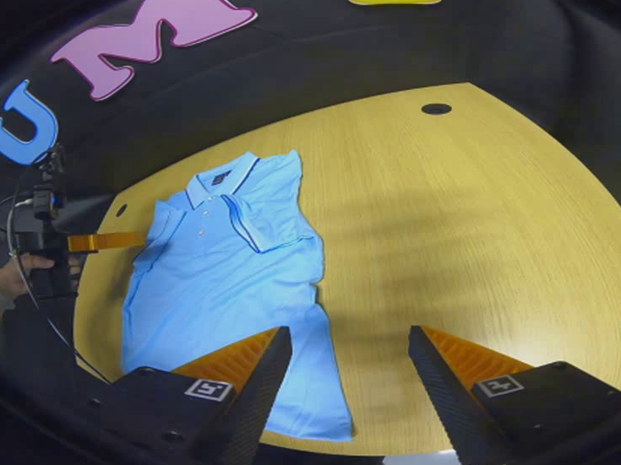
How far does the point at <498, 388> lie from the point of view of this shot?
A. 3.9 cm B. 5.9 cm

B

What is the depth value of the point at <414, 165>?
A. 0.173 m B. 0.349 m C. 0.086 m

B

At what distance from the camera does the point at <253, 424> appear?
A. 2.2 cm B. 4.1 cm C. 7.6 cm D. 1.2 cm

C

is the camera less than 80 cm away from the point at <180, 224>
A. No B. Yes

B

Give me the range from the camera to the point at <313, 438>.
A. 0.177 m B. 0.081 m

A

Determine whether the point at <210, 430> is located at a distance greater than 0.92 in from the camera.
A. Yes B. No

A

